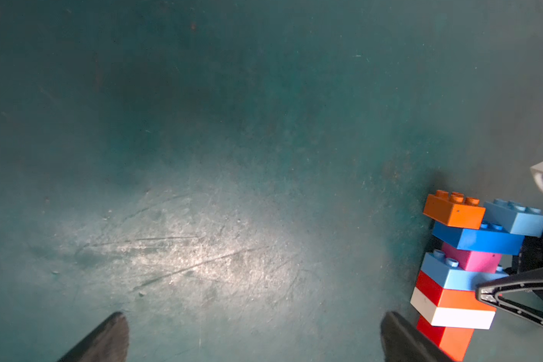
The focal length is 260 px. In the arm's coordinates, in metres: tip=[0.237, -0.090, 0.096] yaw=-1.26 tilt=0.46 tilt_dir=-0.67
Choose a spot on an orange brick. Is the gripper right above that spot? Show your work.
Orange brick: at (457, 211)
Spot straight below the gripper: (205, 241)
Gap right in the image ≈ 0.212 m
Gap up in the image ≈ 0.002 m
Image right, in the arm's axes = (cos(yaw), sin(yaw)) = (cos(-1.26), sin(-1.26)) = (0.306, -0.952)
Image up, in the arm's axes = (-sin(yaw), cos(yaw)) = (0.952, 0.306)
Move = gap right × image right + gap up × image up = 0.212 × (0.306, -0.952) + 0.002 × (0.952, 0.306) = (0.067, -0.201) m
Goal = tip + move = (0.237, -0.090) + (0.067, -0.201) = (0.304, -0.291) m
Length of the move = √(0.067² + (-0.201)²) = 0.212 m
Lined up (within 0.02 m)? 0.212 ≥ 0.02, so no
